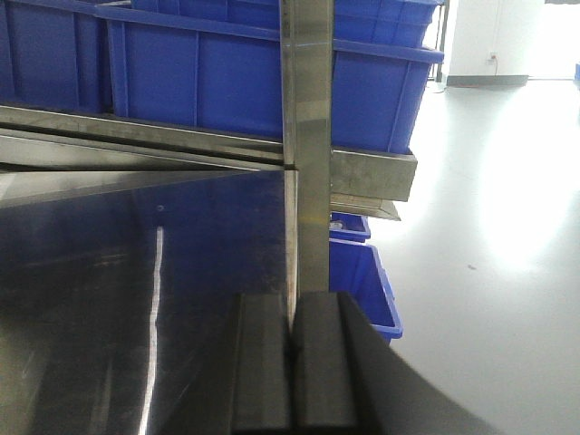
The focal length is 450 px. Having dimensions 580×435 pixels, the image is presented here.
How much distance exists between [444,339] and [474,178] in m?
1.67

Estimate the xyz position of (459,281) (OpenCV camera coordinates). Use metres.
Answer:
(0.714, 0.330, 1.892)

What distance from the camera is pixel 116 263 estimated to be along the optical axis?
40.6 cm

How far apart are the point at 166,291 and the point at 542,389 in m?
1.37

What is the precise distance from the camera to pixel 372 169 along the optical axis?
629mm

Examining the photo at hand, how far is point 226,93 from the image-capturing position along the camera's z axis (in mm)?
621

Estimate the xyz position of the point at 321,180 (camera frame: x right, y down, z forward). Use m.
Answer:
(0.048, -0.033, 0.674)

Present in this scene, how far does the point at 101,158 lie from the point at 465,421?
643 mm

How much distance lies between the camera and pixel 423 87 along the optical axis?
622 millimetres

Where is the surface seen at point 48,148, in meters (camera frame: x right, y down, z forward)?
(-0.334, -0.076, 0.627)

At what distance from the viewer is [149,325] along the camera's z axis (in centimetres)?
32.6

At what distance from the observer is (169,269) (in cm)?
39.1

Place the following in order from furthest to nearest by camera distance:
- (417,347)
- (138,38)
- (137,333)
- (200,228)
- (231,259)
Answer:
(417,347)
(138,38)
(200,228)
(231,259)
(137,333)

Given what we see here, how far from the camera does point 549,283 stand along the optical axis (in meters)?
1.92

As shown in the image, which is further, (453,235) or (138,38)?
(453,235)

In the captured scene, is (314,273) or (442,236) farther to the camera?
(442,236)

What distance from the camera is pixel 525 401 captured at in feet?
4.22

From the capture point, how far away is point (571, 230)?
2.41 metres

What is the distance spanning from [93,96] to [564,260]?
220.9 centimetres

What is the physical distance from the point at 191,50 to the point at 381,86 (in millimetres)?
259

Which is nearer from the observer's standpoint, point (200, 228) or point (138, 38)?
point (200, 228)

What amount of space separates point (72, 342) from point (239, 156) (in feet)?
1.20

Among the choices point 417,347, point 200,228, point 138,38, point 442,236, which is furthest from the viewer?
point 442,236
